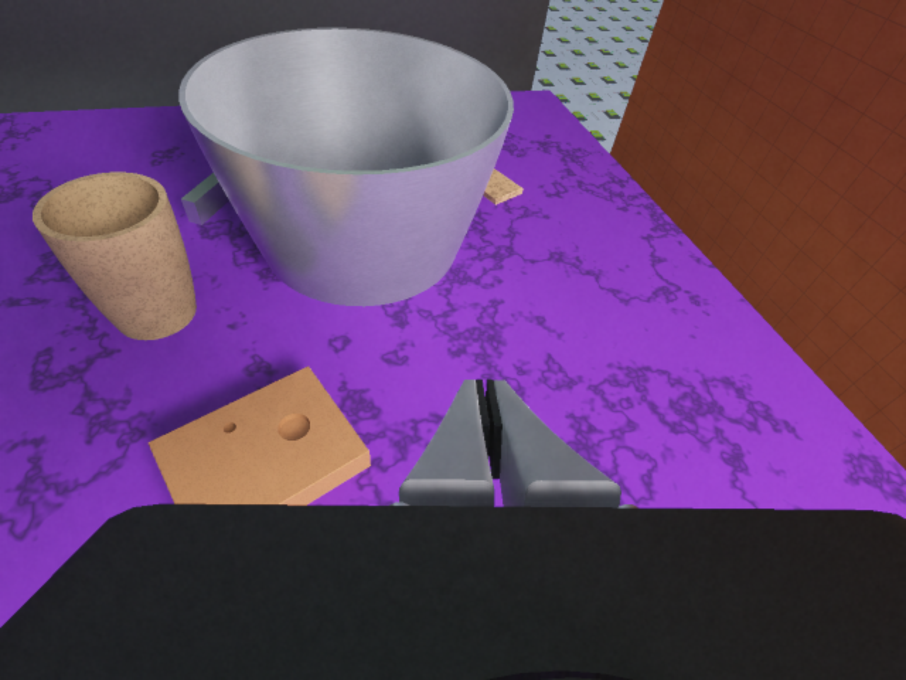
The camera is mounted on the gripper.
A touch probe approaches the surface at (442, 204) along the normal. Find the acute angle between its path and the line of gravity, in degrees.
Approx. 79 degrees.
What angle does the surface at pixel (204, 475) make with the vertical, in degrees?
Approx. 90 degrees.
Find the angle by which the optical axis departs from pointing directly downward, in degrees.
Approx. 41 degrees.
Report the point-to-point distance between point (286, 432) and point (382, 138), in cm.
Approx. 28 cm.
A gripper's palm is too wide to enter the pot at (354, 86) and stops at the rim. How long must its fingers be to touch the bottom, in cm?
Approx. 12 cm.
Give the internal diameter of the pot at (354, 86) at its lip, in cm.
Approx. 20 cm.
